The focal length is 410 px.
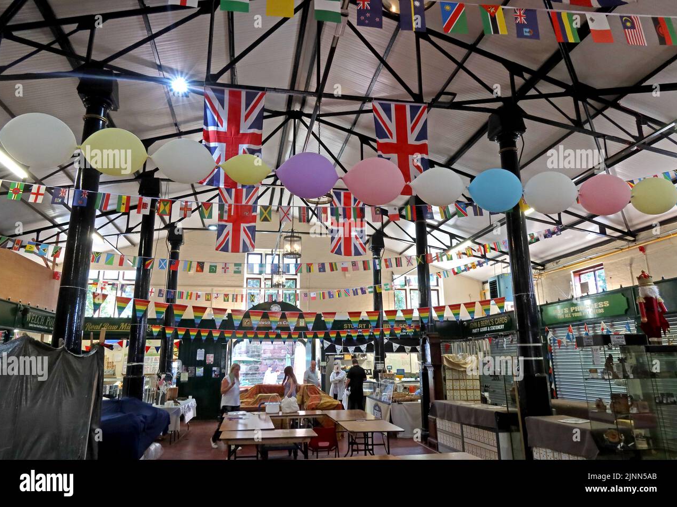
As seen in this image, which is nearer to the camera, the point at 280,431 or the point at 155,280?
the point at 280,431

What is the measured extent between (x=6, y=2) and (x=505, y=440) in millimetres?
9243

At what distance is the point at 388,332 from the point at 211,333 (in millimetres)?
6642

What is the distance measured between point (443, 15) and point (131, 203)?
12687mm

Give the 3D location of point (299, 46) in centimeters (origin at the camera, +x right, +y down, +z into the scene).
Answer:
(-80, -427, 844)

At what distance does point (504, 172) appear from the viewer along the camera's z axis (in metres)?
4.36

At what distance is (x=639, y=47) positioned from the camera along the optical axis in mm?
6328

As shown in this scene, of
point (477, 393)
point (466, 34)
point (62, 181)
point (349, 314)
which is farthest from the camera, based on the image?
point (349, 314)

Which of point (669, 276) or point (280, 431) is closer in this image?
point (280, 431)

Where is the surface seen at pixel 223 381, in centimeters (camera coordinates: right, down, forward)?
(-229, 255, 814)

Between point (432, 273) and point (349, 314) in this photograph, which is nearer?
point (349, 314)

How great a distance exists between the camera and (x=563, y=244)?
564 inches

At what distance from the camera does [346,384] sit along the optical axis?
36.9ft

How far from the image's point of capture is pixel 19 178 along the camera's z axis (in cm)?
906

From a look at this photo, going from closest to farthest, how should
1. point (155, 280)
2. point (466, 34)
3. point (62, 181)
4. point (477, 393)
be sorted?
point (466, 34), point (477, 393), point (62, 181), point (155, 280)

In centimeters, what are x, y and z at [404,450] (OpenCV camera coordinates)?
(134, 403, 837)

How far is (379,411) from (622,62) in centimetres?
886

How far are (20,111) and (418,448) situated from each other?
10.2 m

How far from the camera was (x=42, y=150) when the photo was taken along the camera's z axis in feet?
11.8

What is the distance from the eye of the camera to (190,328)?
44.8 ft

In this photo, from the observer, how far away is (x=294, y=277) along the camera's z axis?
1909cm

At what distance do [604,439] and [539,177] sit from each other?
9.25 feet

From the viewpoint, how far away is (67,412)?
4.23m
